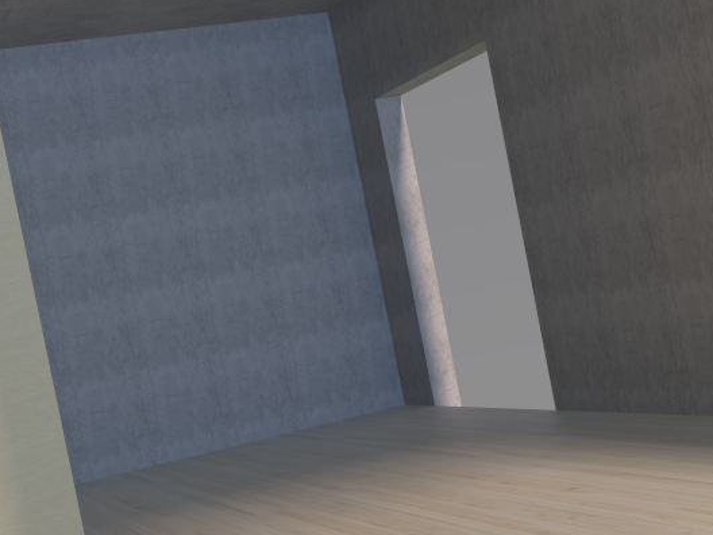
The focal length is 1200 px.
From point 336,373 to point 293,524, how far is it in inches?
135

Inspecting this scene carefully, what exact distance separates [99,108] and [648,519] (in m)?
5.01

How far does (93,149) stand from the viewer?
7.63m

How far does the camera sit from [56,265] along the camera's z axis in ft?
24.5

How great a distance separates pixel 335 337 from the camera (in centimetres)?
819

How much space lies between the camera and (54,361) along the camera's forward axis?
741 centimetres

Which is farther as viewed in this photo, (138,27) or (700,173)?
(138,27)

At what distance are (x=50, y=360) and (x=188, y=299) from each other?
0.98 metres

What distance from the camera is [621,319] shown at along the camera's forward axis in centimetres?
596

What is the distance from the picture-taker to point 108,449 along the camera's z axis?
749cm

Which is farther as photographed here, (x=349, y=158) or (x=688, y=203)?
(x=349, y=158)

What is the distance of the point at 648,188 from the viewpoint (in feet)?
18.4

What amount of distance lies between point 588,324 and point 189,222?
286 centimetres

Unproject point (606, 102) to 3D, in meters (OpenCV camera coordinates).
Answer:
(1.18, -0.77, 5.79)

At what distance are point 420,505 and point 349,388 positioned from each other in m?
3.55

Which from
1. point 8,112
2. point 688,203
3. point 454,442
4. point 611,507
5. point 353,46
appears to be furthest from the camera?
point 353,46

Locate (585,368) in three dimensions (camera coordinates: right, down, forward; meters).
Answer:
(1.19, 0.53, 6.31)

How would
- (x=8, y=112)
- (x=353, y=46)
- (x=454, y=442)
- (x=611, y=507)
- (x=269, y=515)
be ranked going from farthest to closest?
(x=353, y=46) → (x=8, y=112) → (x=454, y=442) → (x=269, y=515) → (x=611, y=507)

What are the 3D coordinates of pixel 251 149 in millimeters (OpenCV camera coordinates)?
(-705, -790, 8064)

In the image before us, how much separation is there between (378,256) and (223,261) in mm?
1110

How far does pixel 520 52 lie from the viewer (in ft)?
20.9

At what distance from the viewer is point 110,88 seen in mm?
7715

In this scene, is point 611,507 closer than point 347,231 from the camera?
Yes
